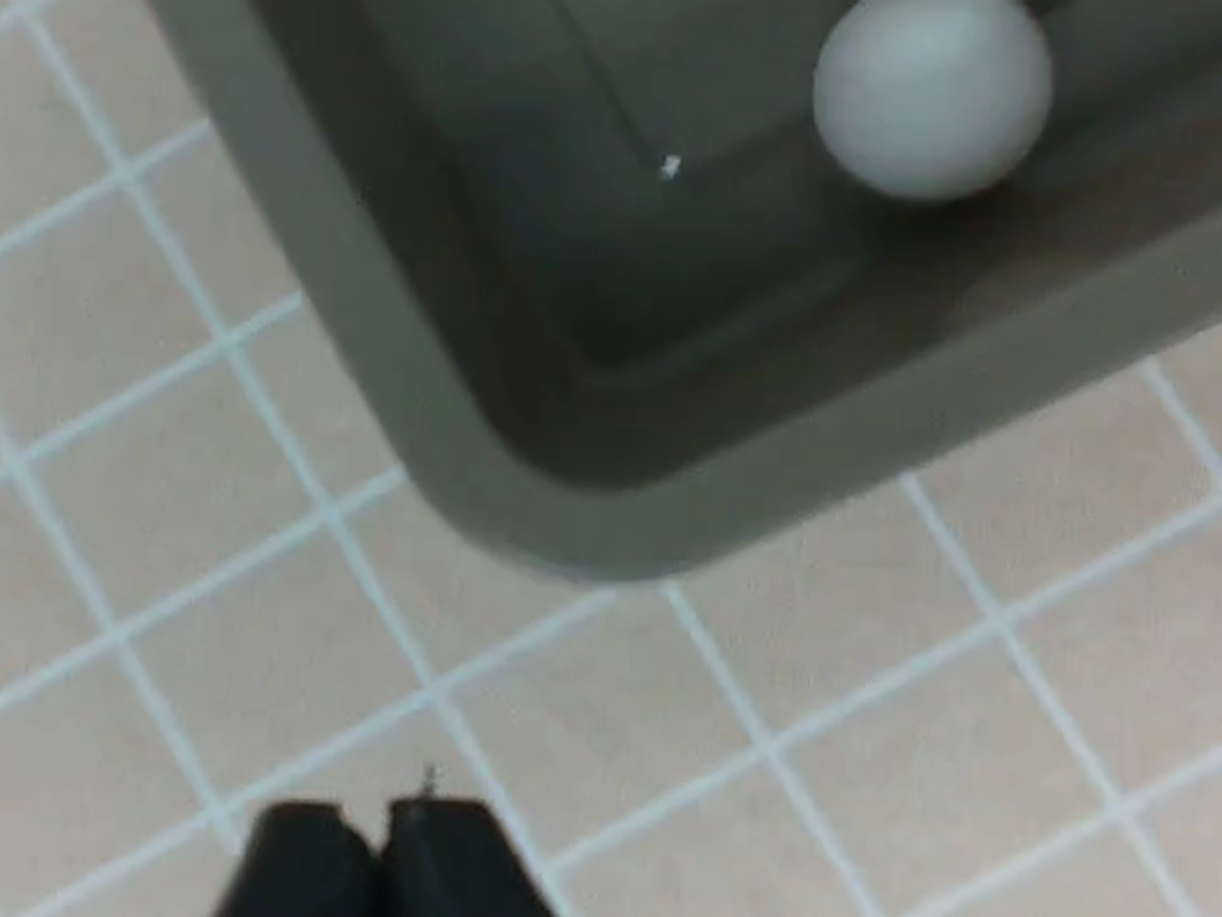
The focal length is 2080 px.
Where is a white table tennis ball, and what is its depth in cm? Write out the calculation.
Position in the image: (931, 70)
Edge pixels: (815, 86), (1051, 86)
Size in the image = 1051 - 815 = 236 px
Physical size: about 4.1 cm
Depth = focal length * physical size / size in the image = 2080 * 4.1 / 236 = 36.1 cm
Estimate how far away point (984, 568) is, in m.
0.383
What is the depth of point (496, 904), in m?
0.101
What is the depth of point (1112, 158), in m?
0.385
